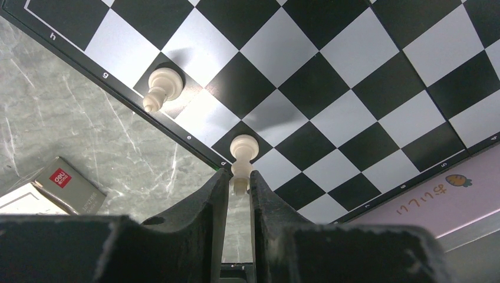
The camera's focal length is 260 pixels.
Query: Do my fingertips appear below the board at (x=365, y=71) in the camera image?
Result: yes
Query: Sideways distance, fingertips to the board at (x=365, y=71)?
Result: 73 millimetres right
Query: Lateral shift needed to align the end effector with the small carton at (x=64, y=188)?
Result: 143 millimetres left
